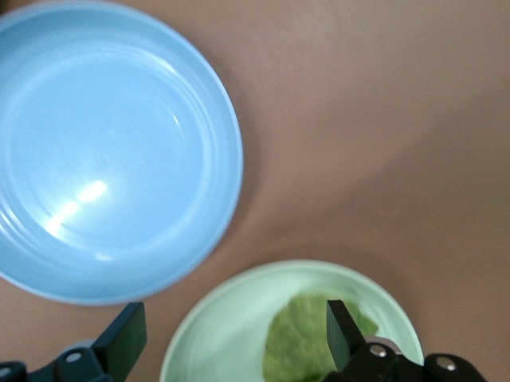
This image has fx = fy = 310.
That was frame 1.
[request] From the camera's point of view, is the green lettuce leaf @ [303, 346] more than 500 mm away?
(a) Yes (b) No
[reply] b
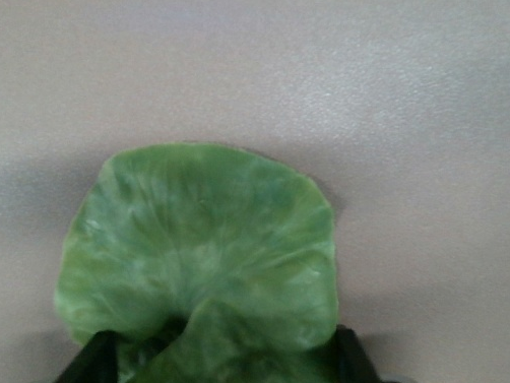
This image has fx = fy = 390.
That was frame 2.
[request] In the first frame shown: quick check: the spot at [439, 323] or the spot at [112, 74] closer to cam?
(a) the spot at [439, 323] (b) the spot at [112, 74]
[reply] b
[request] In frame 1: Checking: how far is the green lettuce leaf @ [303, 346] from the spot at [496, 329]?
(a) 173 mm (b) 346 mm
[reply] a
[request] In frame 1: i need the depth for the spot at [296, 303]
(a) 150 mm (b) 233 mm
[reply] b
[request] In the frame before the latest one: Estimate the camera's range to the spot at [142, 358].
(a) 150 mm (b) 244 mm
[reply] b
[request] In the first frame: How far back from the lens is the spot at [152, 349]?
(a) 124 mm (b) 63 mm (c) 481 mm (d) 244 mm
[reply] d
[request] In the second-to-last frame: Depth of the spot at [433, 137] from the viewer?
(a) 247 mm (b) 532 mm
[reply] a
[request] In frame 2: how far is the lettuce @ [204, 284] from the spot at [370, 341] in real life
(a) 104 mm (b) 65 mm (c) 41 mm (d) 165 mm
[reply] b
